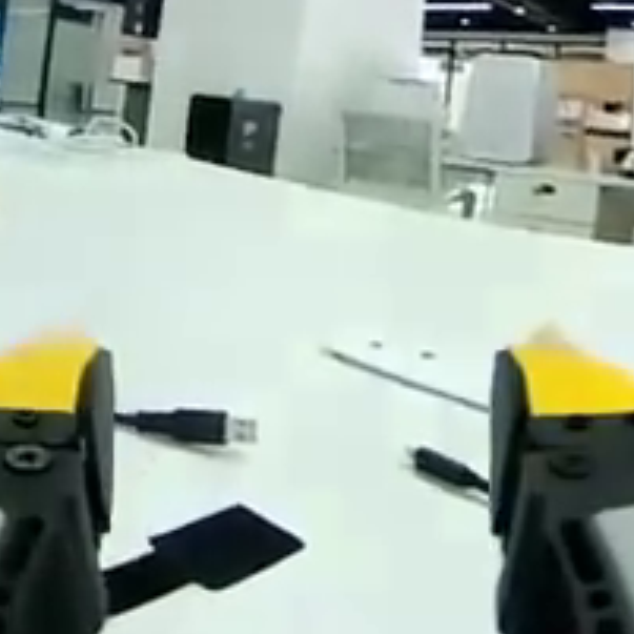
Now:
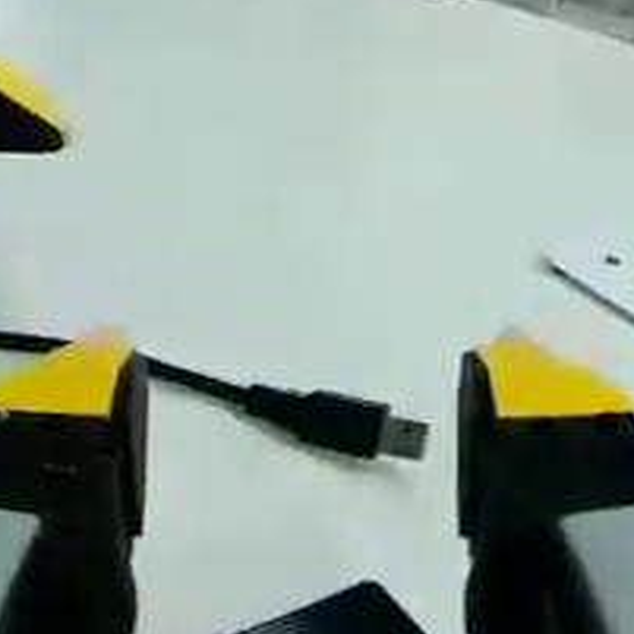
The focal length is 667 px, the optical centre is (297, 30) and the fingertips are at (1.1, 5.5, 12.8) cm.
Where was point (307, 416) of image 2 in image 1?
[176, 424]
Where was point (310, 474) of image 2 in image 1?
[186, 459]
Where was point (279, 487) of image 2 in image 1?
[168, 466]
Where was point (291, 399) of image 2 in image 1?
[162, 416]
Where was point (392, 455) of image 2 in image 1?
[237, 442]
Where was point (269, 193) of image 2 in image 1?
[120, 314]
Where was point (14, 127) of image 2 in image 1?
out of view
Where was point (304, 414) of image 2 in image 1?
[173, 423]
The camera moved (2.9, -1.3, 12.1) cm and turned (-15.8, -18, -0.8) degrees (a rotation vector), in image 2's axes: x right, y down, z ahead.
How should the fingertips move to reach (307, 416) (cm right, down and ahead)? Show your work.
In image 1: (176, 424)
Lens distortion: too large to triangulate
Depth by eye ≈ 16.0 cm
Right of the camera ≈ 0.3 cm
Down from the camera ≈ 10.5 cm
From the fingertips = (right, down, depth) - fingertips = (0.3, 10.5, 16.0) - (1.1, 5.5, 12.8) = (-0.8, 5.0, 3.2) cm
Between the fingers? no
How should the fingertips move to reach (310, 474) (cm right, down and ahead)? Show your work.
In image 1: (186, 459)
Lens distortion: too large to triangulate
Depth by eye ≈ 15.0 cm
Right of the camera ≈ 0.4 cm
Down from the camera ≈ 11.9 cm
From the fingertips = (right, down, depth) - fingertips = (0.4, 11.9, 15.0) - (1.1, 5.5, 12.8) = (-0.7, 6.4, 2.2) cm
Between the fingers? no
